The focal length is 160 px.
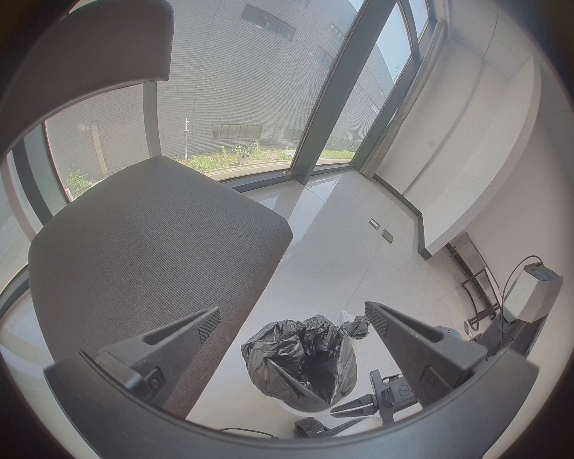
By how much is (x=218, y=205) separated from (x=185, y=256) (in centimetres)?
9.5

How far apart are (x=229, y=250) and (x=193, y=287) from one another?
0.196ft

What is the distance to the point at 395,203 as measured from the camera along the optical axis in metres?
1.962

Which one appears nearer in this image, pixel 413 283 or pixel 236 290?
pixel 236 290

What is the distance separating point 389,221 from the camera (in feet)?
4.819

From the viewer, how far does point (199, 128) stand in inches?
22.28

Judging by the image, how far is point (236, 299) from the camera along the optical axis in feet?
0.490

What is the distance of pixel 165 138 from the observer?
0.485 m

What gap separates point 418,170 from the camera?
1844mm

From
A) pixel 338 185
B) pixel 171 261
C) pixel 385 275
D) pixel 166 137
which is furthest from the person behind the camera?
pixel 338 185

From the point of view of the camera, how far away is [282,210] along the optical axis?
3.220 ft

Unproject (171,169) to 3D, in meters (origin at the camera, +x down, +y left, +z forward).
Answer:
(-0.117, 0.222, 0.244)

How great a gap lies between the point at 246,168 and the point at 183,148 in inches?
17.21

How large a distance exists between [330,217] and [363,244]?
12.26 inches

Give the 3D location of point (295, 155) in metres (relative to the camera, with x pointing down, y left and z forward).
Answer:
(-0.608, -0.072, 1.201)

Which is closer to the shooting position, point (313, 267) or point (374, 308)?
point (374, 308)

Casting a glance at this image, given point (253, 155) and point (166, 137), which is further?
point (253, 155)

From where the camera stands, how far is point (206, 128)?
593 mm

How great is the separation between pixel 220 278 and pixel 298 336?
10.71 inches

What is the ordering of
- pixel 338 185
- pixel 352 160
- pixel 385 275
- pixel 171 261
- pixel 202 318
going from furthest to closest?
pixel 352 160 > pixel 338 185 > pixel 385 275 > pixel 171 261 > pixel 202 318

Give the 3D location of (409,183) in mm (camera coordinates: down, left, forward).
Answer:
(-734, -1970, 2022)

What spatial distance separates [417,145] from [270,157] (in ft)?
7.560

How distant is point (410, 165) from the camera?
1.908 metres
